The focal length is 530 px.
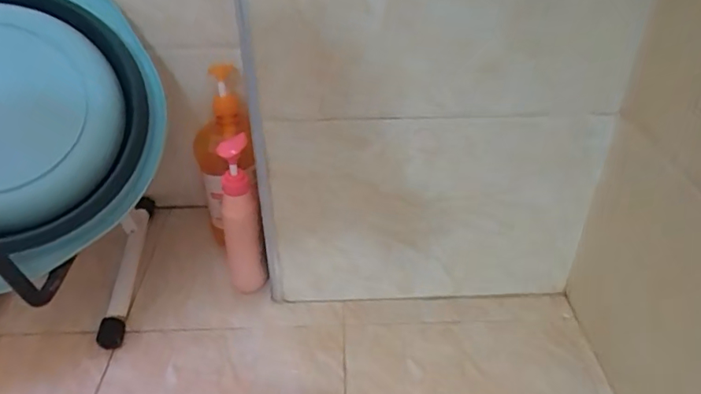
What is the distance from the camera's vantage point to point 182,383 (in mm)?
626

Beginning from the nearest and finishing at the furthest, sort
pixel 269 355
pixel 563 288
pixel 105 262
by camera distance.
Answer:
pixel 269 355 < pixel 563 288 < pixel 105 262

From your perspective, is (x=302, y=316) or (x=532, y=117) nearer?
(x=532, y=117)

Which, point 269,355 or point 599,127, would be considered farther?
point 269,355

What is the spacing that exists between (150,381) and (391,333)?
30.4 cm

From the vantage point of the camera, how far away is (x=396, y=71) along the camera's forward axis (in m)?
0.535

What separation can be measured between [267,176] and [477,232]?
27.0cm

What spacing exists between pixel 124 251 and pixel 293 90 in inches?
18.04

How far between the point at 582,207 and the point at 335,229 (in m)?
0.306

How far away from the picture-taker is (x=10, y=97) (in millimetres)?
642

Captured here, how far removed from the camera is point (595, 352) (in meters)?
0.662

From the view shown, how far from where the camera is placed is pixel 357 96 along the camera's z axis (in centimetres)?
55.1

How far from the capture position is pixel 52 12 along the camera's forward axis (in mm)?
655

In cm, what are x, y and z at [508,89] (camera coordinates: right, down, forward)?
(17.1, -11.6, 56.8)

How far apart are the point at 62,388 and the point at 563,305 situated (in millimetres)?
652

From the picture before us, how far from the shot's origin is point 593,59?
56.1 cm

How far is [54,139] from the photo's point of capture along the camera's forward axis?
2.109 feet

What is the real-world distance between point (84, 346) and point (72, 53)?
1.233ft

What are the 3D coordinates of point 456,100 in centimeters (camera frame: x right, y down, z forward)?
(11.5, -10.5, 57.3)

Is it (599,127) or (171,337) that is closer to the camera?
(599,127)

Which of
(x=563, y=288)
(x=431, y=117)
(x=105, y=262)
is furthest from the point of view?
(x=105, y=262)

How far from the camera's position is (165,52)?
76.1 centimetres

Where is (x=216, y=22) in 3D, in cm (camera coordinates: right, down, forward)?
(-17.5, -22.8, 68.6)
